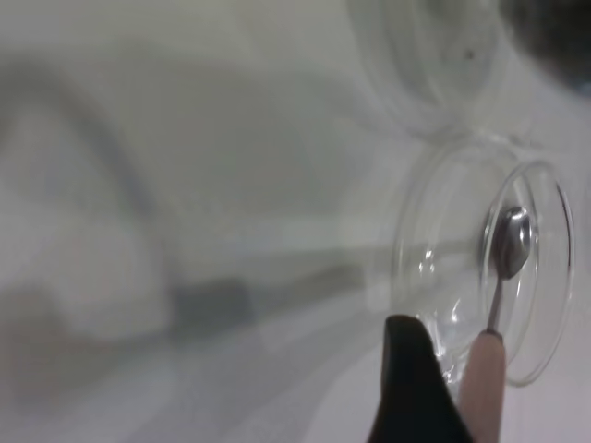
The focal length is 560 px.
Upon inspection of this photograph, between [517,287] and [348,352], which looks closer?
[348,352]

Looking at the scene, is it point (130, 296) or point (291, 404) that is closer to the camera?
point (130, 296)

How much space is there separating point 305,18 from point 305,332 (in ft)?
0.268

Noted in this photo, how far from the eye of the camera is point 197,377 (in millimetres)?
128

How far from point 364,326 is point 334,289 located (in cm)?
1.9

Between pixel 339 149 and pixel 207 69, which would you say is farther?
pixel 339 149

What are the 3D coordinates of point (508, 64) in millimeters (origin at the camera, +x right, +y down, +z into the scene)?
(81, -64, 223)

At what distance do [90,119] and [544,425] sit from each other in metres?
0.258

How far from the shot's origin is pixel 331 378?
6.34 inches

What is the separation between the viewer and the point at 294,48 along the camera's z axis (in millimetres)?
142

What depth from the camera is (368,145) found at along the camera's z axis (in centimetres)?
16.6

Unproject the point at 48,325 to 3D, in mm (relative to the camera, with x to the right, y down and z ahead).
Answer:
(-46, 18, 103)

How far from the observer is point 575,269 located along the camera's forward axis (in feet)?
0.944

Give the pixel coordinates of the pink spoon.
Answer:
[486,378]

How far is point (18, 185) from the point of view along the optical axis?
98mm

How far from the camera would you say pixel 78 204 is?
105mm

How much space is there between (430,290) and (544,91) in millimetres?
115

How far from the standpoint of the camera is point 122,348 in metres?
0.114
